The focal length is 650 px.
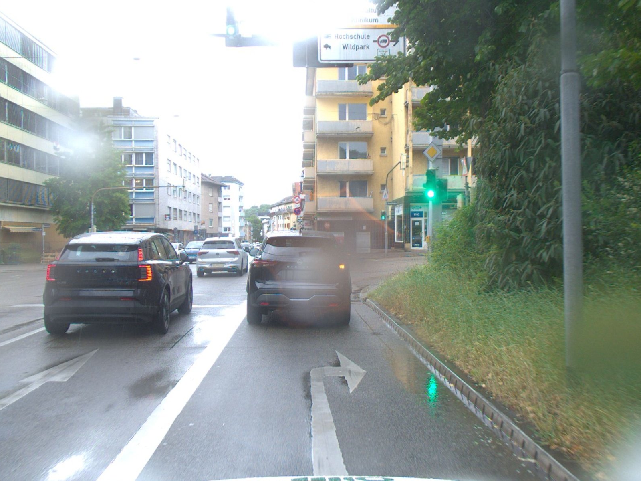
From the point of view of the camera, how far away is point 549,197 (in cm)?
849

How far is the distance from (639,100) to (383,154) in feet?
147

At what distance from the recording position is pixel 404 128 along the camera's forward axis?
46387 mm

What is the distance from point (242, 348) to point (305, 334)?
3.36 ft

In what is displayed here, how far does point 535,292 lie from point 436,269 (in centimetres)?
504

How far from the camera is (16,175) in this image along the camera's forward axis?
52251 mm

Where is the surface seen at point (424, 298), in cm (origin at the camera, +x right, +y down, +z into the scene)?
(180, 96, 1122)

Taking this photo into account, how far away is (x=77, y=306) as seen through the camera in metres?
9.13

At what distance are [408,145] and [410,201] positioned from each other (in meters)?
4.00

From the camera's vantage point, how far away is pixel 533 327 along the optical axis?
642 centimetres

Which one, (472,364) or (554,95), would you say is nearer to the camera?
(472,364)

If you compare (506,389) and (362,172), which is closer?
(506,389)

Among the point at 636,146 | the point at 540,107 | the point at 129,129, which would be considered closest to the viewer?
the point at 636,146

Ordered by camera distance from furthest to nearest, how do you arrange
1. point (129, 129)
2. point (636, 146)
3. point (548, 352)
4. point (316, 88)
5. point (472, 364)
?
1. point (129, 129)
2. point (316, 88)
3. point (636, 146)
4. point (472, 364)
5. point (548, 352)

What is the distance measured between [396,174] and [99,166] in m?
27.2

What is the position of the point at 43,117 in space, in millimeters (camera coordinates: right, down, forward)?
(-25087, -10649, 58071)

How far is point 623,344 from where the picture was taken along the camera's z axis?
17.3 ft

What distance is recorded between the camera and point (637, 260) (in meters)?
7.03

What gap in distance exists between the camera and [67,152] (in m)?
58.7

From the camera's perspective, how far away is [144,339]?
946 cm

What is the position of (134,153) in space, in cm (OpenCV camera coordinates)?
(-2129, -946, 7357)

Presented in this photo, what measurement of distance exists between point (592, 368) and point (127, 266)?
6559 mm

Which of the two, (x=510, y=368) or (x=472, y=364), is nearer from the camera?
(x=510, y=368)
